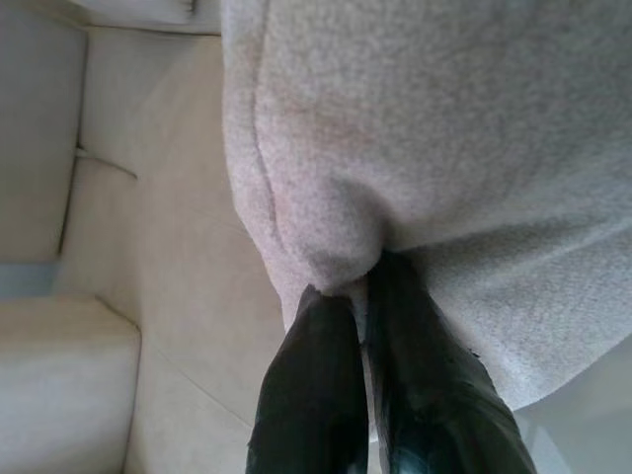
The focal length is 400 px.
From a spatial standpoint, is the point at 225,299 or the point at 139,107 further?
the point at 139,107

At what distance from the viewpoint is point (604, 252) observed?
0.078m

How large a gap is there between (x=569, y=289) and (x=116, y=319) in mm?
899

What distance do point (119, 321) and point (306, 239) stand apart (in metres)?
0.882

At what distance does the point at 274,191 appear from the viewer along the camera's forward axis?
6.6 centimetres

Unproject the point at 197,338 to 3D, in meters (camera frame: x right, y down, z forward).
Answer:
(-0.209, 0.172, 0.683)

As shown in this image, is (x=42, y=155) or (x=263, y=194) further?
(x=42, y=155)

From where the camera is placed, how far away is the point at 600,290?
0.278 feet

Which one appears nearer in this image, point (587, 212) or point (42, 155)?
point (587, 212)

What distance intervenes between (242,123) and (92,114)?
0.981 metres

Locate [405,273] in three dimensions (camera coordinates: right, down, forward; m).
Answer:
(0.014, 0.006, 0.067)

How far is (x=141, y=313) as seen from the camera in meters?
0.801

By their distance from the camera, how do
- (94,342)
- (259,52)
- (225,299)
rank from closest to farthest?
(259,52)
(225,299)
(94,342)

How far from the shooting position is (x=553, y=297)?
0.087 metres

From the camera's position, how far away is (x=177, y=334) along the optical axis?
728 mm

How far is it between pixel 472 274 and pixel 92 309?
92.3 centimetres

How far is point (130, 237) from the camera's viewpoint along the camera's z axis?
2.649 ft

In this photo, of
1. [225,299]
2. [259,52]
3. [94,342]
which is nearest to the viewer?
[259,52]

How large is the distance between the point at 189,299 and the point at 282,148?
68.3 cm

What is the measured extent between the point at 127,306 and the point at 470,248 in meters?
0.872

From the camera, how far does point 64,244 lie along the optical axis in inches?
38.14

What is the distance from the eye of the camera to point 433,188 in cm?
6.3

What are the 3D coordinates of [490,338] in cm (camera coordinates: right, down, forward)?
(4.1, 2.4, 9.6)
